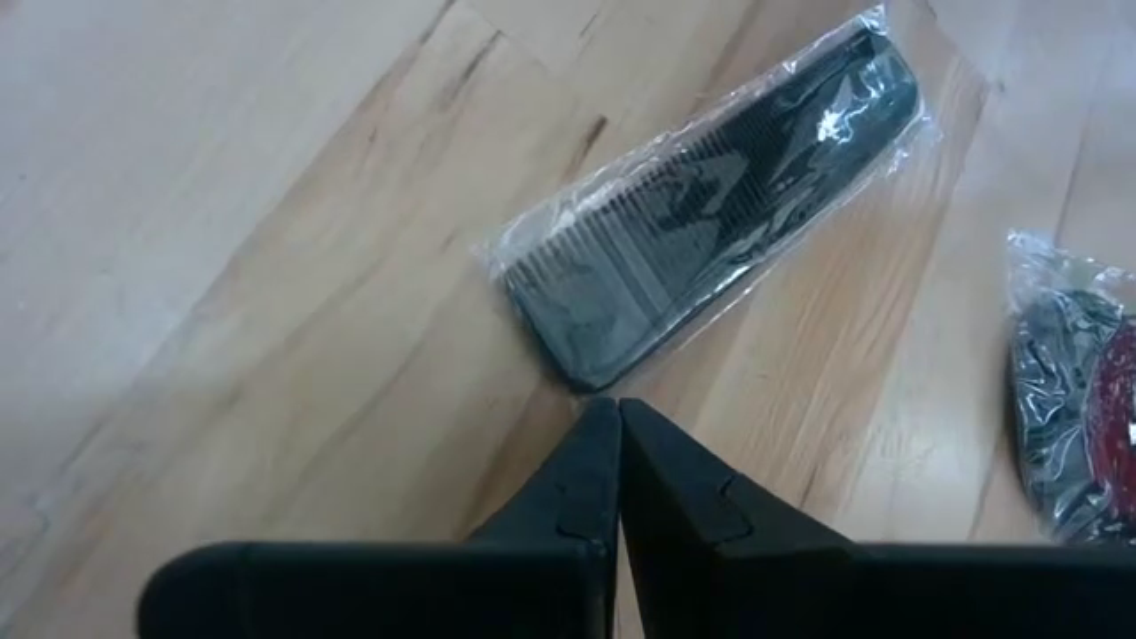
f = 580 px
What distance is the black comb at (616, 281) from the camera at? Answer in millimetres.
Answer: about 112 millimetres
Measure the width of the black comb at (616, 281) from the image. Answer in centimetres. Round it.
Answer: about 3 centimetres
